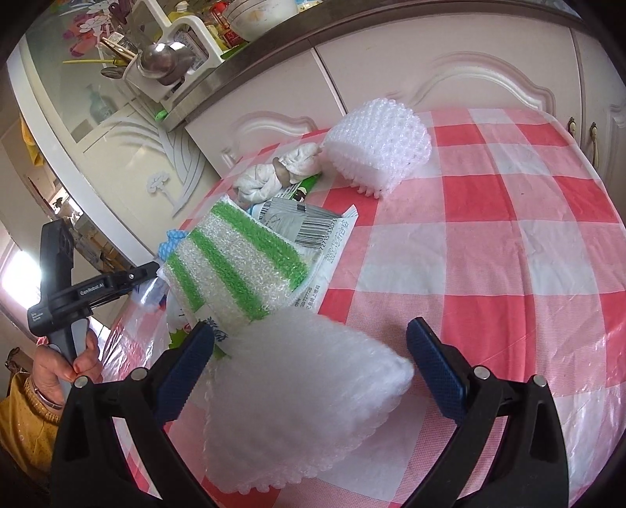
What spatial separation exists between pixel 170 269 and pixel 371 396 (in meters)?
0.180

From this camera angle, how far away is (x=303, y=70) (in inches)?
11.87

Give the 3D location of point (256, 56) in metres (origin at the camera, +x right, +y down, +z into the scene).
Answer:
(-0.084, -0.319, 0.279)

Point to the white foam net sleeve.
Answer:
[380,147]

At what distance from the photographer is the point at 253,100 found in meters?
0.380

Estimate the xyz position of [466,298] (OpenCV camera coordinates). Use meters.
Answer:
(0.087, 0.024, 0.110)

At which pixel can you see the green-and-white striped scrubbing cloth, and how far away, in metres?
(235, 262), 0.150 metres

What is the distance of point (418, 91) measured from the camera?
0.261 metres

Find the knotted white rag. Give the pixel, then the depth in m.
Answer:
(282, 172), 0.227 m

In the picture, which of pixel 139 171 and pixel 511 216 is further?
pixel 139 171

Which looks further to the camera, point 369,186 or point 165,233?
point 165,233

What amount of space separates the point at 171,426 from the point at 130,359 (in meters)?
0.141

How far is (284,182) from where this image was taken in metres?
0.232

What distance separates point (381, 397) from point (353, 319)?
60 millimetres

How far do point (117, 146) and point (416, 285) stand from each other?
27.82 inches

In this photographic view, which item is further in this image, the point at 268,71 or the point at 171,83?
the point at 171,83

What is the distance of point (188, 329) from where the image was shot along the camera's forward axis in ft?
0.590

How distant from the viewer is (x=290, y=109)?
1.228ft

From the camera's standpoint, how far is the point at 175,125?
473mm

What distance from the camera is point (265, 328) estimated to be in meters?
0.115
